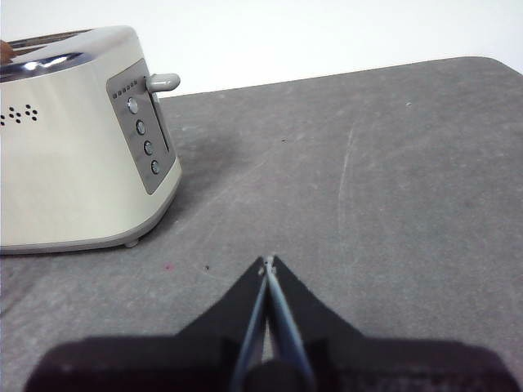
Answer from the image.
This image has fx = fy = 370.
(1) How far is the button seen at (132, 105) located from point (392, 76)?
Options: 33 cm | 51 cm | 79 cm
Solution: 51 cm
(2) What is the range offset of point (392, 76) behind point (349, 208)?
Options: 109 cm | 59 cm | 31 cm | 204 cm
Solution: 31 cm
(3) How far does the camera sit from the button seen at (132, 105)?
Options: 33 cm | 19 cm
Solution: 33 cm
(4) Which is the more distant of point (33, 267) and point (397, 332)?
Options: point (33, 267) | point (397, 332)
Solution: point (33, 267)
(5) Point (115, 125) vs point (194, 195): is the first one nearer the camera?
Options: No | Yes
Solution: Yes
